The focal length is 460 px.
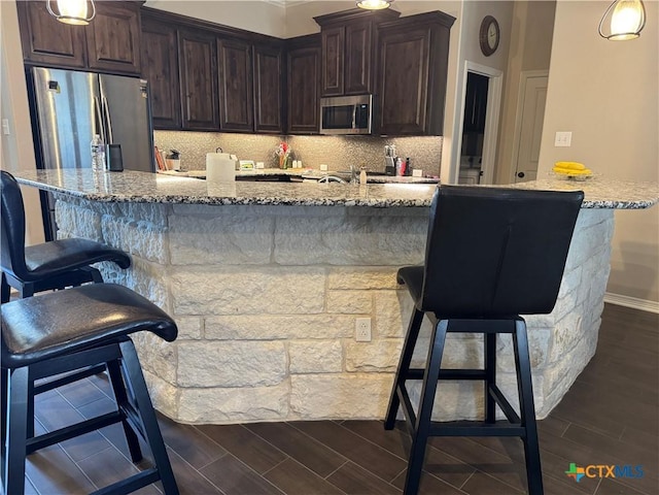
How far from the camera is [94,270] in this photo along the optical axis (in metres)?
2.05

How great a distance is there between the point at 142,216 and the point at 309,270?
2.37ft

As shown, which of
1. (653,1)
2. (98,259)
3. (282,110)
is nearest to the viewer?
(98,259)

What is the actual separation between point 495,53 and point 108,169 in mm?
4123

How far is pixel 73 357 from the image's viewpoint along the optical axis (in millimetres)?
1266

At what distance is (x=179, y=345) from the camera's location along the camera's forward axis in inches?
75.4

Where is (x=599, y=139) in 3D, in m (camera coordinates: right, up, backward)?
(2.19, 0.87, -3.70)

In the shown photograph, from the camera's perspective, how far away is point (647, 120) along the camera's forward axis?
3.45 metres

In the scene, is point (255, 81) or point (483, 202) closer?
point (483, 202)

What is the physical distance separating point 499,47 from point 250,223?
4327 mm

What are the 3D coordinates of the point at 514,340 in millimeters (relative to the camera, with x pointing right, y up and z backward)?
(631, -318, -1556)

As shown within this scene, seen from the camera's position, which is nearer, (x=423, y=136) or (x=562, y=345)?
(x=562, y=345)

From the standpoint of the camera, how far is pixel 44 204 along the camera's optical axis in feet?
12.0

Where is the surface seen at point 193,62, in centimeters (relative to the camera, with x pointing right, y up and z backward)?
(-138, 187, -460)

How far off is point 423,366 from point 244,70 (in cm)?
413

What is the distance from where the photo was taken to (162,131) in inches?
187

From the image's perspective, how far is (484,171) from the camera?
5.30 m

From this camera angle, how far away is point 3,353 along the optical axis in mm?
1113

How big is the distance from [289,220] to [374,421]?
38.8 inches

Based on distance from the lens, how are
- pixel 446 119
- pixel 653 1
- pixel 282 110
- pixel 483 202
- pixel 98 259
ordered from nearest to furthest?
1. pixel 483 202
2. pixel 98 259
3. pixel 653 1
4. pixel 446 119
5. pixel 282 110

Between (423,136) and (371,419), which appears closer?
(371,419)

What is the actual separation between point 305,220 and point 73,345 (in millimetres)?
960

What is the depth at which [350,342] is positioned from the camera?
1978 millimetres
